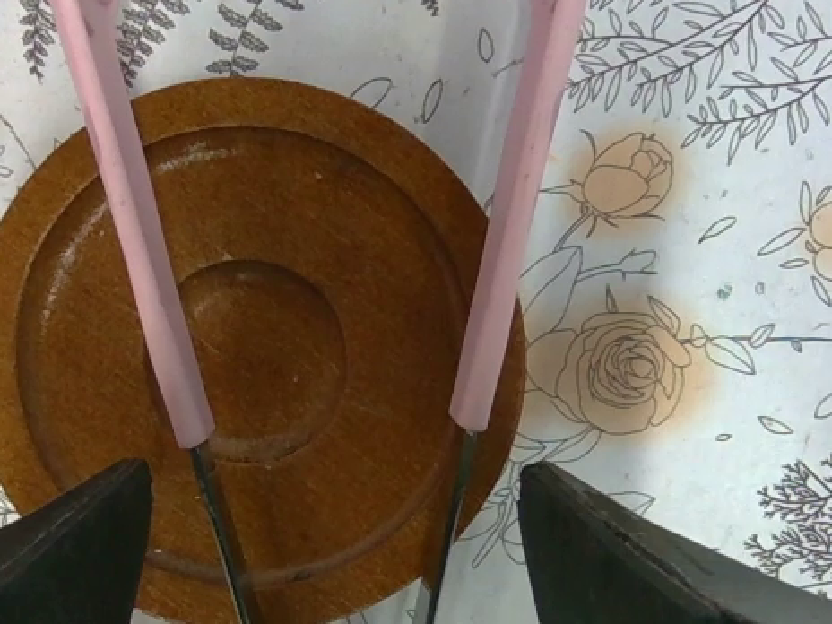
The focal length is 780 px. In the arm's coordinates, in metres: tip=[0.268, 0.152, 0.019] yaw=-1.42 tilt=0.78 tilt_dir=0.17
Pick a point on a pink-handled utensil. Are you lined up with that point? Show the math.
Pink-handled utensil: pixel (169, 336)
Going straight down, the gripper lands at: (334, 473)
Offset right in the image ≈ -0.030 m
Offset up in the image ≈ 0.029 m
Image right, in the arm's axes = (cos(yaw), sin(yaw)) = (cos(-1.42), sin(-1.42)) = (0.150, -0.989)
Image up, in the arm's axes = (-sin(yaw), cos(yaw)) = (0.989, 0.150)
Move = offset right · image right + offset up · image up = -0.030 · (0.150, -0.989) + 0.029 · (0.989, 0.150) = (0.024, 0.034) m
Target = tip + move = (0.268, 0.152) + (0.024, 0.034) = (0.292, 0.186) m
Length of the move = √(0.024² + 0.034²) = 0.042 m
Lined up (within 0.02 m)? 0.042 ≥ 0.02, so no
